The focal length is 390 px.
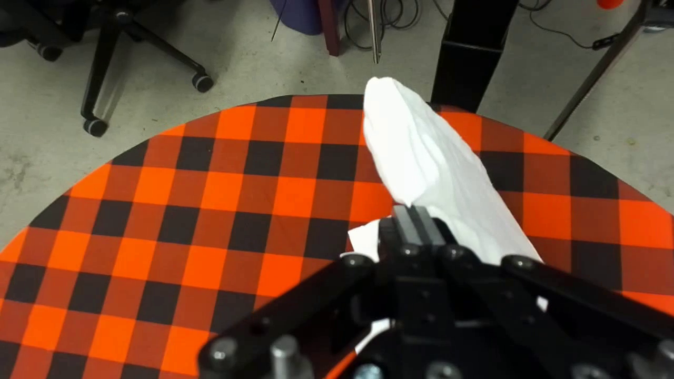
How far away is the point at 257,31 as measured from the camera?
4.730 feet

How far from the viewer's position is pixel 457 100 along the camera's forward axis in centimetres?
66.8

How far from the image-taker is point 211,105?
55.00 inches

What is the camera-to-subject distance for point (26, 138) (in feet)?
4.808

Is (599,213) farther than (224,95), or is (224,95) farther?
(224,95)

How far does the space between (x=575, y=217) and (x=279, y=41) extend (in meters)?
1.272

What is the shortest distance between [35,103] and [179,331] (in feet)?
5.182

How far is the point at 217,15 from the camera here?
149.2cm

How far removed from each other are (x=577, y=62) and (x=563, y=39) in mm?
92

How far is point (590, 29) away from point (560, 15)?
0.102 metres

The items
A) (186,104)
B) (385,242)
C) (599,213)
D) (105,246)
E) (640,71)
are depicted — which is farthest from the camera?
(186,104)

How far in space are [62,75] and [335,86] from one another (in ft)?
3.604

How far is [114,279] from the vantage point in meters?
0.418

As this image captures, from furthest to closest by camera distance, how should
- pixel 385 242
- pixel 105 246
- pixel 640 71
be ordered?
pixel 640 71, pixel 105 246, pixel 385 242

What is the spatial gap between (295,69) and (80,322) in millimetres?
1128

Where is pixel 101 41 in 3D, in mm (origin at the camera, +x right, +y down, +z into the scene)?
(-818, -515, 1345)

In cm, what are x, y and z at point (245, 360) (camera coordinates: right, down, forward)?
(-1.9, 3.6, 8.2)

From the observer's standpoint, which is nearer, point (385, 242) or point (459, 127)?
point (385, 242)

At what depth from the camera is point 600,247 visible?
1.155 ft

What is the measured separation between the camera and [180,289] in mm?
403

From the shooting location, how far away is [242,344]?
0.284ft

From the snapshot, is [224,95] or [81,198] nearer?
[81,198]

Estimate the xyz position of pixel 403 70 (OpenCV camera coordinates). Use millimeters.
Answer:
(226, -401, 1302)
